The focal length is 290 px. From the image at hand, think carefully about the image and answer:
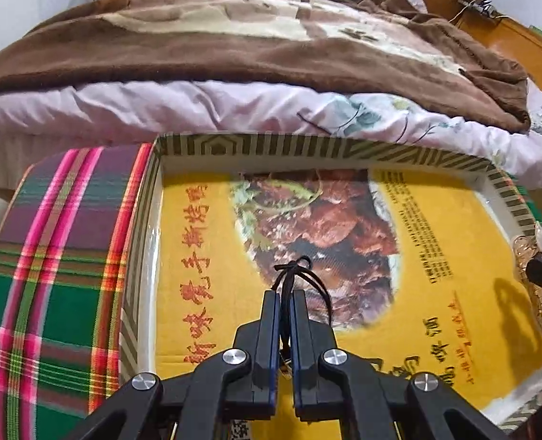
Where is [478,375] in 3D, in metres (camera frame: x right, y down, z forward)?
(0.136, 0.104, 0.137)

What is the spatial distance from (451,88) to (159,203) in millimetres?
815

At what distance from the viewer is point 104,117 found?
0.36 meters

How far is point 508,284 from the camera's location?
0.19m

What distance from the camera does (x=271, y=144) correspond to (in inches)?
8.38

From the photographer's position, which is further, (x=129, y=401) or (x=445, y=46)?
(x=445, y=46)

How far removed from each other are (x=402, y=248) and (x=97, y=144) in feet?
1.40

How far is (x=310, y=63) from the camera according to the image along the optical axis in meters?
0.51

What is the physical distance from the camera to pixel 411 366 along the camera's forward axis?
141 millimetres

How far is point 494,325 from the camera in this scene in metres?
0.16

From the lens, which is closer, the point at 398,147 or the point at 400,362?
the point at 400,362

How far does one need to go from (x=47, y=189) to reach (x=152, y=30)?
1.682ft

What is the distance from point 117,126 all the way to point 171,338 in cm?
34.4

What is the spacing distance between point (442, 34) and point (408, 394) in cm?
163.0

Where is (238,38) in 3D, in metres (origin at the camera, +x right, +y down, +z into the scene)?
(-0.076, -0.398, 0.553)

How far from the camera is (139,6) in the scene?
1.952 ft

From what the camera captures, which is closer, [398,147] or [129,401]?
[129,401]

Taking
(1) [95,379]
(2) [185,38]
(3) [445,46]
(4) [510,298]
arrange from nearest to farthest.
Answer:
(1) [95,379] → (4) [510,298] → (2) [185,38] → (3) [445,46]

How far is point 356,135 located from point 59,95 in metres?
0.47

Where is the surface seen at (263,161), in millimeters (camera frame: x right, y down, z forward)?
(-6, -45, 221)

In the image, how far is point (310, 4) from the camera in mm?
1119

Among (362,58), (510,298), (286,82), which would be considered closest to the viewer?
(510,298)

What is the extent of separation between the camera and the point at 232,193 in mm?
208
